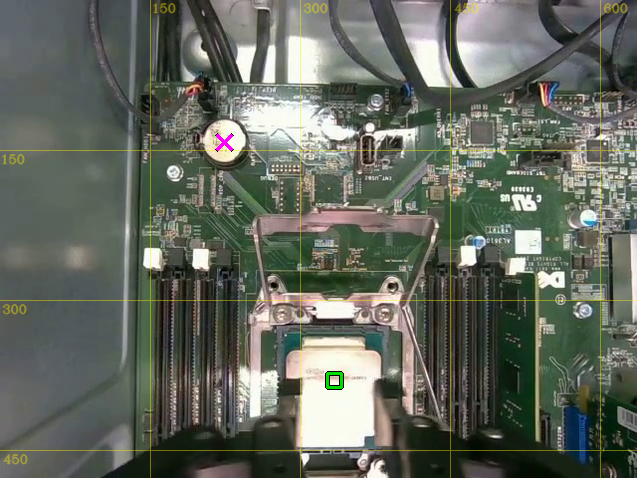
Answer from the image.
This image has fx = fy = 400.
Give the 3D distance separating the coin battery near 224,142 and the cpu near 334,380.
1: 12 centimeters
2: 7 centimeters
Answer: 1
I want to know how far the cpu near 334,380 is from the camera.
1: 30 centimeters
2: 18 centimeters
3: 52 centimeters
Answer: 2
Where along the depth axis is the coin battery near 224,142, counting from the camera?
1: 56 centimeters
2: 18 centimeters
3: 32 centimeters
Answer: 2
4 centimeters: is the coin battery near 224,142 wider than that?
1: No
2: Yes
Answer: 1
